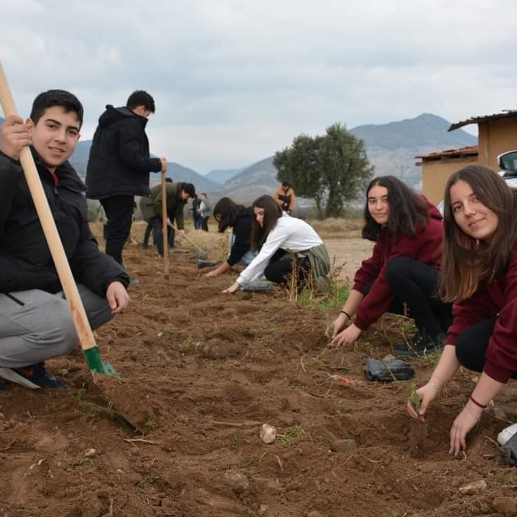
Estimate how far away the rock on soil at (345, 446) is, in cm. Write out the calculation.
Opposite edges: (330, 446), (357, 446)
Real size ≈ 10.4 cm
Apparent size = 357 - 330 = 27 px
Focal length ≈ 630 px
Depth = focal length · real size / apparent size = 630 · 10.4 / 27 = 242.7 cm
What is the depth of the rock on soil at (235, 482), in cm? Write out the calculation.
Opposite edges: (228, 469), (245, 490)
Real size ≈ 9.3 cm
Apparent size = √((245 - 228)² + (490 - 469)²) = 27 px
Depth = focal length · real size / apparent size = 630 · 9.3 / 27 = 217.0 cm
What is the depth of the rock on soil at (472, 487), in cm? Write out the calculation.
Opposite edges: (459, 492), (487, 483)
Real size ≈ 9.7 cm
Apparent size = √((487 - 459)² + (492 - 483)²) = 29 px
Depth = focal length · real size / apparent size = 630 · 9.7 / 29 = 210.7 cm
